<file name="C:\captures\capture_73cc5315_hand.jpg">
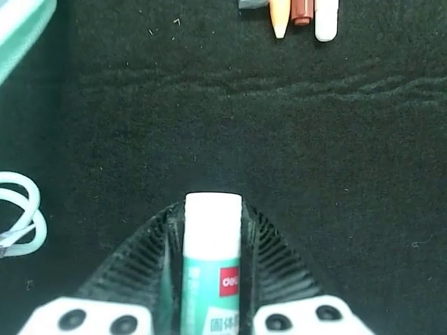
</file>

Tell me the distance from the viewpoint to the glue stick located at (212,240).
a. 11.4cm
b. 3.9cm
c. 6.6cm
a
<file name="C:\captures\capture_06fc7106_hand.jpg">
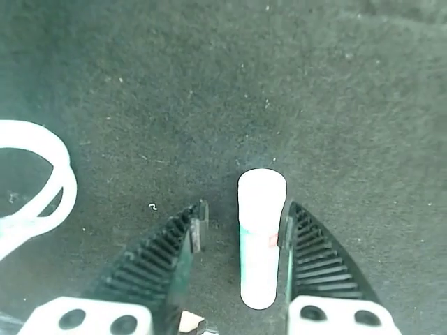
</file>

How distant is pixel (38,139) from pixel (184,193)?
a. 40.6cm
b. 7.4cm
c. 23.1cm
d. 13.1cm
b
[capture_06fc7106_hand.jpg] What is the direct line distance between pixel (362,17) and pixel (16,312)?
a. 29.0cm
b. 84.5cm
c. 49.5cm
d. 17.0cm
a
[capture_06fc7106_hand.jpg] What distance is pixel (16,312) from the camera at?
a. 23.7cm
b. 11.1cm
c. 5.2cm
a
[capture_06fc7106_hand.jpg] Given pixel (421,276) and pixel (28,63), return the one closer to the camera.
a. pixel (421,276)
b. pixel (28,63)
b
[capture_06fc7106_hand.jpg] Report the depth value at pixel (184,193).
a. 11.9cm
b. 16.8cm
b
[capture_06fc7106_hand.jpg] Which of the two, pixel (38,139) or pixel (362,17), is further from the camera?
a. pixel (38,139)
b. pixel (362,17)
a
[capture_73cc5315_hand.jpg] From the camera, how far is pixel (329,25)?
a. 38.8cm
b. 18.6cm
b
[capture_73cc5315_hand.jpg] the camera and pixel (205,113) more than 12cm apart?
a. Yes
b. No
a
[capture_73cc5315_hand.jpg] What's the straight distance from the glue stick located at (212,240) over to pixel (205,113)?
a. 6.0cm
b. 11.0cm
b
